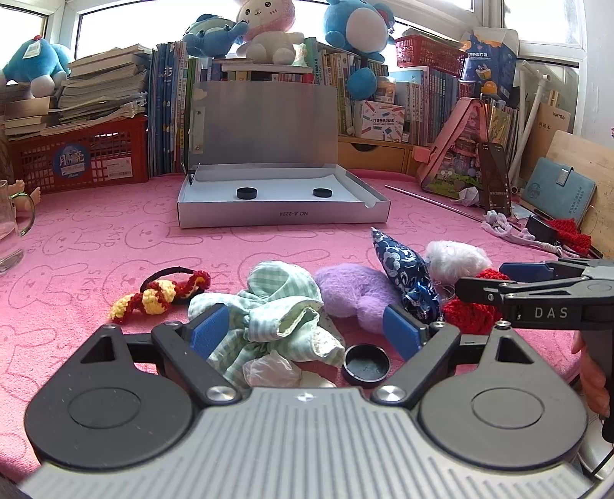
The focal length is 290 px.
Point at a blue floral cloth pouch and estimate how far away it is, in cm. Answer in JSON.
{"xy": [403, 265], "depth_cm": 21.0}
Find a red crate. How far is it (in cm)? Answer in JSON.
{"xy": [107, 153], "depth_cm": 47.0}
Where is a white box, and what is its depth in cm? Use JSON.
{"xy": [376, 120], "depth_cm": 64.0}
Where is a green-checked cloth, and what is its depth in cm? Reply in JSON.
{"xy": [273, 314], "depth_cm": 14.8}
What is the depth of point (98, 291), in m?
0.217
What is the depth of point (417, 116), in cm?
66.8
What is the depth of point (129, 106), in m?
0.386
